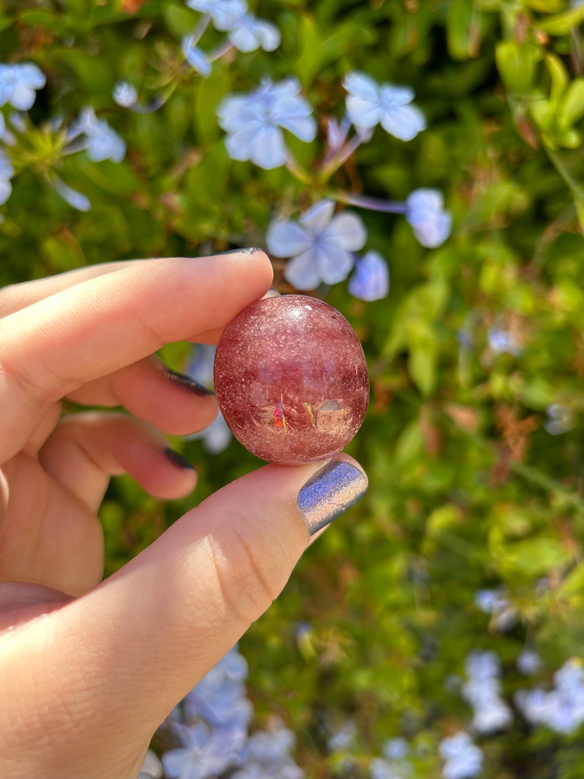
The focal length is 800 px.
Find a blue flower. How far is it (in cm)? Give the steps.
Location: (265, 122)
Edge pixels: (225, 142), (307, 102)
Size in pixels = sqrt((307 - 225)^2 + (142 - 102)^2) = 91 px
Real size: about 2.3 cm
Distance = focal length * real size / size in pixels = 800 * 2.3 / 91 = 20.2 cm
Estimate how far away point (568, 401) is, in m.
0.270
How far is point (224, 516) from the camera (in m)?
0.167
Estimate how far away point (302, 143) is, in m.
0.208
